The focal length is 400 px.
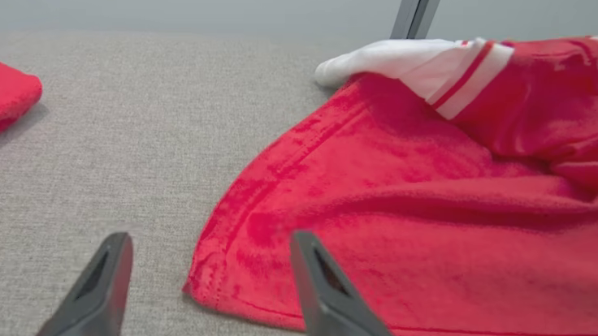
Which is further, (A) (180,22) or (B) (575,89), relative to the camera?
(A) (180,22)

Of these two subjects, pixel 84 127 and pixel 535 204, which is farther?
pixel 84 127

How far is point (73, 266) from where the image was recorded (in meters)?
0.154

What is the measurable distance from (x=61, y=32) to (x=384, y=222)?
0.347 m

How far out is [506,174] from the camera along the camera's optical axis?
0.750 ft

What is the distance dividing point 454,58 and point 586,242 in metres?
0.100

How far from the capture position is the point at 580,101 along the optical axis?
0.230 metres

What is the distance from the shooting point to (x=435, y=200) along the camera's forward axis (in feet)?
0.613

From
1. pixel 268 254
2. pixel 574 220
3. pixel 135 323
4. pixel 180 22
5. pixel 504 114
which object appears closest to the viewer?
pixel 135 323

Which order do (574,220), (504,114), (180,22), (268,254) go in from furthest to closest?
(180,22) → (504,114) → (574,220) → (268,254)

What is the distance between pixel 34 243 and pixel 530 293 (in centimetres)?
20.8

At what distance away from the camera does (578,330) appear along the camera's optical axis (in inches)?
6.76

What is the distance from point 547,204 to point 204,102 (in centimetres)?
19.4

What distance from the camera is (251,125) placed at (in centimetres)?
25.0

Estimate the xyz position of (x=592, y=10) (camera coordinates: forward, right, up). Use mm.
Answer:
(739, 471, 256)

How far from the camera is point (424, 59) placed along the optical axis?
223 millimetres

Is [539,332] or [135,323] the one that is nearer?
[135,323]

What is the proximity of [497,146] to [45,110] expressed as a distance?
0.883 feet

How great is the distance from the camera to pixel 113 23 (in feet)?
1.997

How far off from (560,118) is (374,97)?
0.305 feet

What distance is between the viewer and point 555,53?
0.209 metres

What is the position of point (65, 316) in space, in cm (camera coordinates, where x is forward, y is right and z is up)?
(6.8, -4.4, -2.8)

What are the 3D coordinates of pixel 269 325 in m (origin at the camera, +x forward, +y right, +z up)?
(0.153, -0.012, -0.061)
